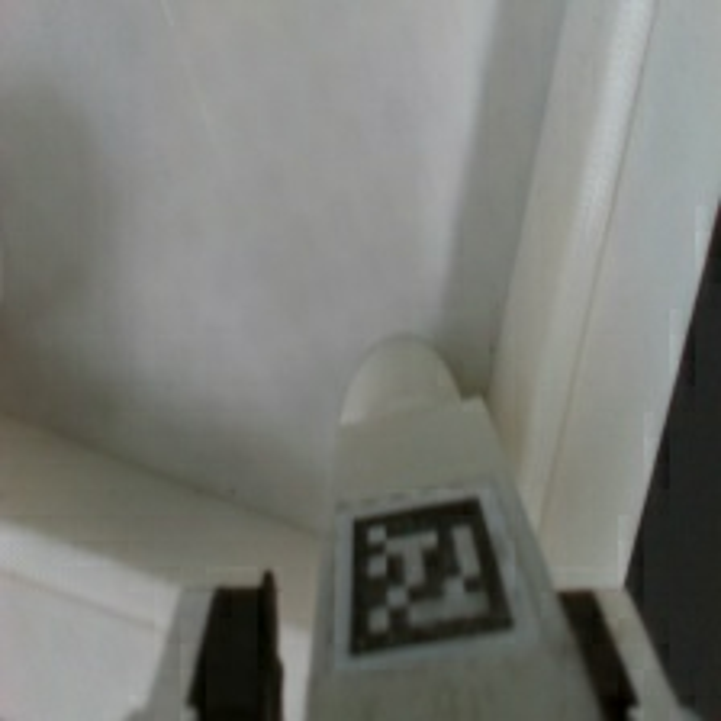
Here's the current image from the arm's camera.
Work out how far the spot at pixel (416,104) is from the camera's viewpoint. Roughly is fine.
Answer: Around 12 centimetres.
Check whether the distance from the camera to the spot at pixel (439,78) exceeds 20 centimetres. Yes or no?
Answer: No
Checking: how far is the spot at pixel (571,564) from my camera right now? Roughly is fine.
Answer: The spot at pixel (571,564) sits about 11 centimetres away.
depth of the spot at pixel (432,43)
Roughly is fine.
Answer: Looks like 11 centimetres.
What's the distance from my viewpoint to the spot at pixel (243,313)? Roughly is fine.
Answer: 12 centimetres from the camera.
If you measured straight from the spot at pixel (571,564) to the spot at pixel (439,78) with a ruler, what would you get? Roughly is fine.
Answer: About 7 centimetres.
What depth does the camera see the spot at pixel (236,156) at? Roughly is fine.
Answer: About 12 centimetres.
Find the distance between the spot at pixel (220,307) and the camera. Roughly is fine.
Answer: About 12 centimetres.
